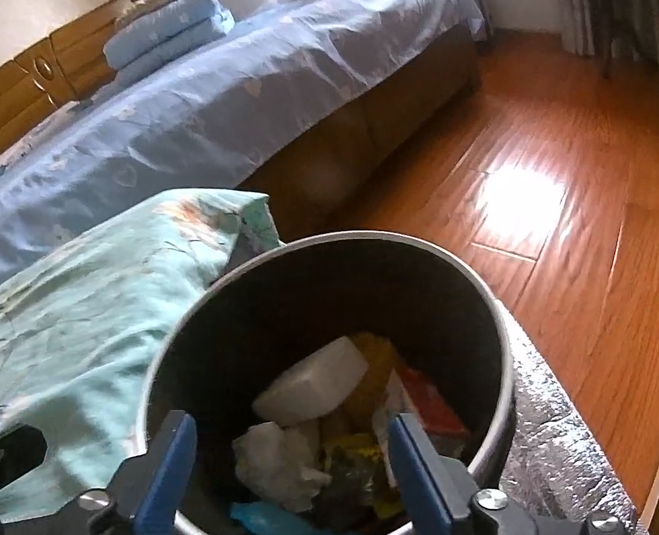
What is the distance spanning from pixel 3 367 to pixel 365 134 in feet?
3.125

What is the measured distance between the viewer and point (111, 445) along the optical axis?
6.67 inches

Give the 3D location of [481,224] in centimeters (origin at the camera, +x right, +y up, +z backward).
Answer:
(35.4, 10.4, -91.9)

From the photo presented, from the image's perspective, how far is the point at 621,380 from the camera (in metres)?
0.548

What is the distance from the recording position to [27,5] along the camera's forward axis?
1670mm

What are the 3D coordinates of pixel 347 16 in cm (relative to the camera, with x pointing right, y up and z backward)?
(6.1, 63.9, -91.6)

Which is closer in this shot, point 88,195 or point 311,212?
point 88,195

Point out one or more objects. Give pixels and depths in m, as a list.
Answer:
- crumpled white tissue (280, 463): 0.240 m
- white foam block (313, 386): 0.255 m
- round trash bin (495, 322): 0.183 m

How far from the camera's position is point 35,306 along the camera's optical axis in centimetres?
31.4

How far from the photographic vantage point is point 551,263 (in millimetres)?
776

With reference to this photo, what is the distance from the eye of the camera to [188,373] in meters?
0.242

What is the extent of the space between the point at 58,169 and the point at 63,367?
1.584 ft

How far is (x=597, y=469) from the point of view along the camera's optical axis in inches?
12.03

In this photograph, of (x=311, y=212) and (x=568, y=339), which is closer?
(x=568, y=339)

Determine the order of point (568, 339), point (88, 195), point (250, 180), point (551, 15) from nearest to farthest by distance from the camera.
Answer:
1. point (88, 195)
2. point (568, 339)
3. point (250, 180)
4. point (551, 15)

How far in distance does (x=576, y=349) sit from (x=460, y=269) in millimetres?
561

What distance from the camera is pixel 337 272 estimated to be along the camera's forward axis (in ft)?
0.909

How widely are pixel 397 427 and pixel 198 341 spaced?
0.178 metres
